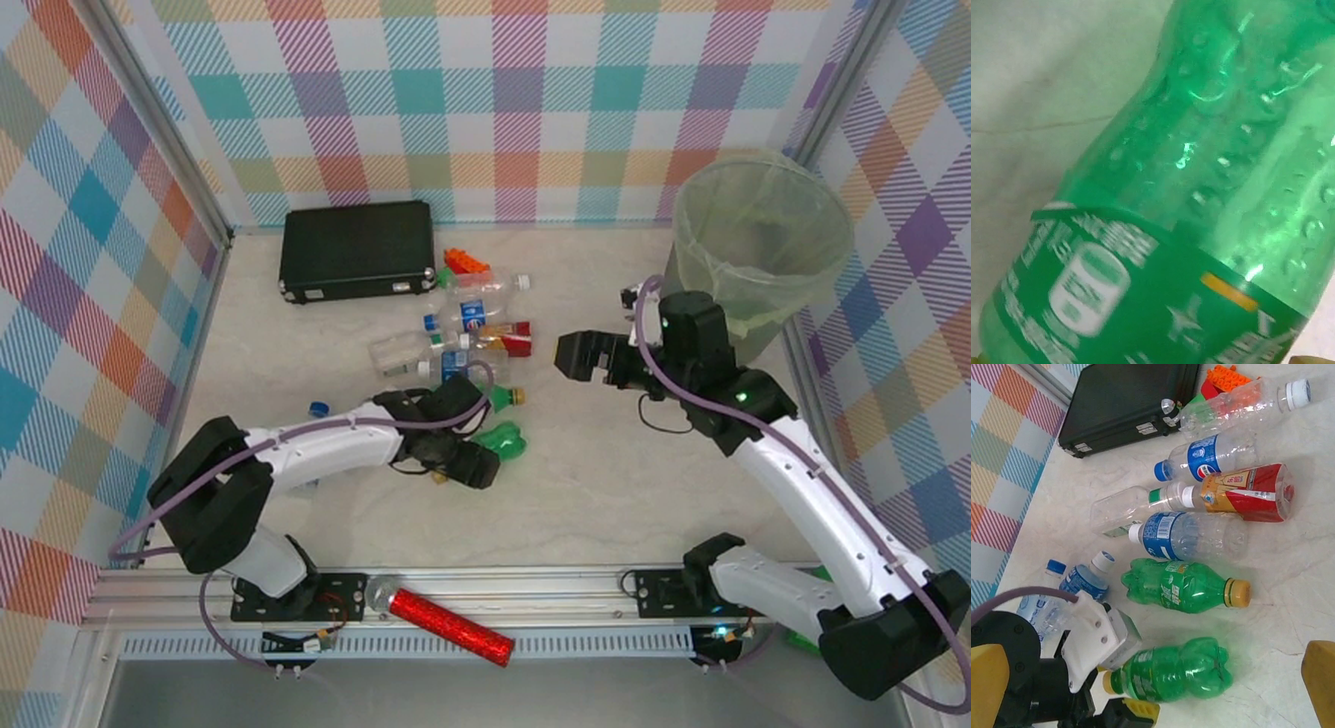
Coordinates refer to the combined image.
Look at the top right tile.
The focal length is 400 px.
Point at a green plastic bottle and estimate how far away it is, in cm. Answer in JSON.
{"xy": [1238, 186], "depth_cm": 6.7}
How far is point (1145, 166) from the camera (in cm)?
7.0
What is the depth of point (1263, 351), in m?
0.070
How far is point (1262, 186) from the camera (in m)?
0.068
